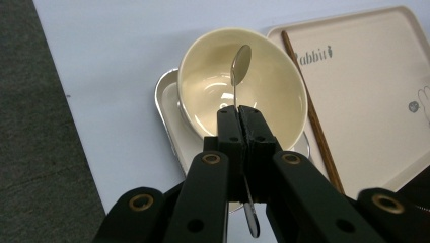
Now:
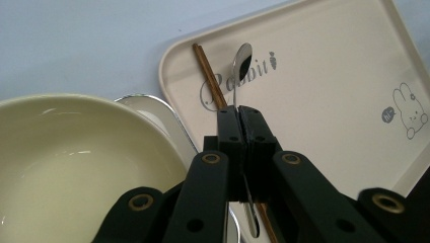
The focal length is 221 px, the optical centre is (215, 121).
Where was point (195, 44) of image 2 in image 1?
[283, 31]
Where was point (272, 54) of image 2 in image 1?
[329, 47]
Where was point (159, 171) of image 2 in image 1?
[273, 92]
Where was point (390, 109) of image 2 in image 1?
[415, 103]
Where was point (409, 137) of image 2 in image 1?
out of view
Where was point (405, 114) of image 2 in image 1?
[427, 109]
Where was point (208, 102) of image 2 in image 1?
hidden
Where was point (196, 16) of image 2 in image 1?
[282, 15]
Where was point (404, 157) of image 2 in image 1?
[425, 141]
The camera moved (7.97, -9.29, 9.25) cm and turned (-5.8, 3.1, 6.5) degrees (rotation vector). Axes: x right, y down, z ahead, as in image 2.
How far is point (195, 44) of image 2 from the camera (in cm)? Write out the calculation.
Match in image 1: (283, 31)
Lens distortion: small
Corrected for the turn = (283, 31) rotated by (5.8, -3.1, -6.5) degrees = (261, -2)
Parallax in x = 261 - 195 = 66 px
Pixels from centre = 261 - 215 = 46 px
Depth = (focal length × move right - pixels from centre × move ahead) / parallax = (221 × 7.97 - 46 × 9.25) / 66 = (1761.37 - 425.5) / 66 = 1335.87 / 66 = 20.2 cm
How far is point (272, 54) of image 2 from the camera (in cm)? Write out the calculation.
Match in image 1: (329, 47)
Lens distortion: small
Corrected for the turn = (329, 47) rotated by (5.8, -3.1, -6.5) degrees = (308, 11)
Parallax in y = 11 - 54 = -43 px
Pixels from centre = 11 - 121 = -110 px
Depth = (focal length × move down - pixels from centre × move ahead) / parallax = (221 × (-9.29) - (-110) × 9.25) / (-43) = (-2053.09 - (-1017.5)) / (-43) = -1035.59 / (-43) = 24.1 cm
